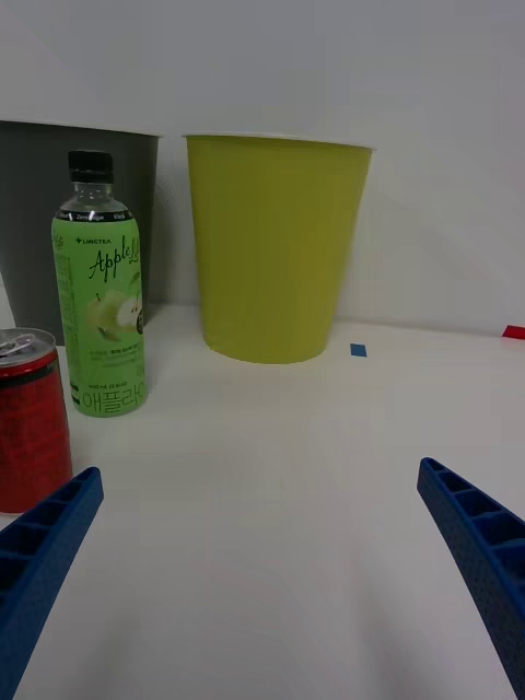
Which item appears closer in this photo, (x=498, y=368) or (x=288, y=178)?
(x=288, y=178)

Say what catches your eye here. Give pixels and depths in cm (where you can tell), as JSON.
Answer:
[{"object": "light green bin", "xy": [276, 246], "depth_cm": 42.3}, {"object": "gray bin", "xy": [45, 219]}, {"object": "small red can", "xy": [30, 421], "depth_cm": 23.7}, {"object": "bright green plastic bottle", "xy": [98, 299], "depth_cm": 31.9}]

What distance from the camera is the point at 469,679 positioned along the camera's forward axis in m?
0.20

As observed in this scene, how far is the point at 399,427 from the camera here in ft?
1.27

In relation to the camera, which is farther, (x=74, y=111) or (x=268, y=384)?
(x=74, y=111)

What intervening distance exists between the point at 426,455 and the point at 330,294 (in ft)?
0.69

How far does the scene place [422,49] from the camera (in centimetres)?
48.7

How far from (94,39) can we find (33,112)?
123mm

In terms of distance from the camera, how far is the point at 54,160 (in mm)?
392

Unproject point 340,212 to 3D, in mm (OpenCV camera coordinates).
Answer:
(80, -139, 430)

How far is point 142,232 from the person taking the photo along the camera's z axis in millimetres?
491

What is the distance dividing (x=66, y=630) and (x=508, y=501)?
0.959 feet

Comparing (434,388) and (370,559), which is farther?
(434,388)

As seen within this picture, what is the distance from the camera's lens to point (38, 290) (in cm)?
45.2

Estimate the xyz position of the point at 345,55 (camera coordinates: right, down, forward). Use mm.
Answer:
(98, -346, 496)

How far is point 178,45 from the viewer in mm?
509

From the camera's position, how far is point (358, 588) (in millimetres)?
235

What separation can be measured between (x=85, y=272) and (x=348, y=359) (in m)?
0.32
